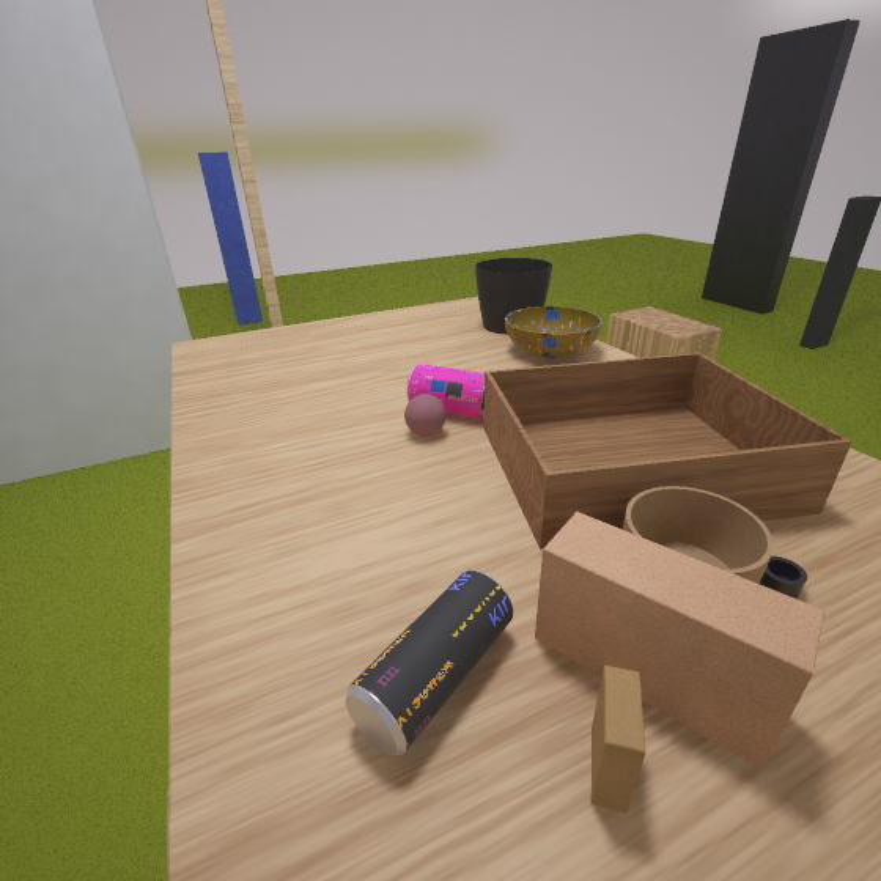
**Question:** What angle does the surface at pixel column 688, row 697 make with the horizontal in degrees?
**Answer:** 90 degrees

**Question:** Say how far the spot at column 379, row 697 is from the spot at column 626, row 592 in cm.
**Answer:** 16.8 centimeters

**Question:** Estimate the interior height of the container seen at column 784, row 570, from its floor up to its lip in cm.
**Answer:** 1.4 centimeters

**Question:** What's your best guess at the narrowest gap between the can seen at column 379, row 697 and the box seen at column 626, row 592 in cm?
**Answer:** 1.8 centimeters

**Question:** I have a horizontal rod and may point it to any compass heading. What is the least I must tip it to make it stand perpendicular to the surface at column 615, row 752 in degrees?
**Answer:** 2 degrees

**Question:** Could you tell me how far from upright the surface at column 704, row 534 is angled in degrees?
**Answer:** 9 degrees

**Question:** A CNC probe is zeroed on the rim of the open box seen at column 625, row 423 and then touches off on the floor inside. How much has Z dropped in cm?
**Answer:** 8.2 centimeters

